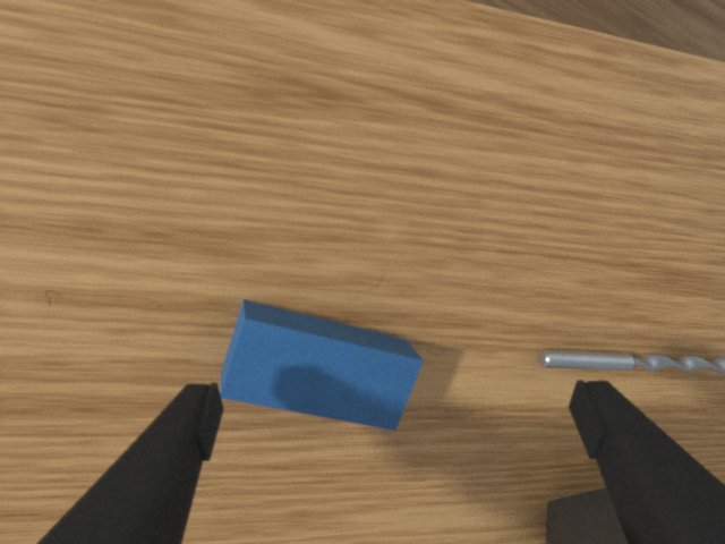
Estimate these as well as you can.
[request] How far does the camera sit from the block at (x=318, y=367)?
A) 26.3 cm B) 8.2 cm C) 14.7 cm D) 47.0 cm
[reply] C) 14.7 cm
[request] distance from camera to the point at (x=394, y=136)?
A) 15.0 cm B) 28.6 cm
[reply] A) 15.0 cm
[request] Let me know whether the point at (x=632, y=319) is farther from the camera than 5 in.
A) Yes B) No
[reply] A) Yes
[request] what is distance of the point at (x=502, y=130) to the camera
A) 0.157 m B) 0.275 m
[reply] A) 0.157 m
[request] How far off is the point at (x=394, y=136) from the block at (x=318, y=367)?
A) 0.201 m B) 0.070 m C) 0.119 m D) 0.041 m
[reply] B) 0.070 m
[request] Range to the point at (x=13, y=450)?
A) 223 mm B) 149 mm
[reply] B) 149 mm
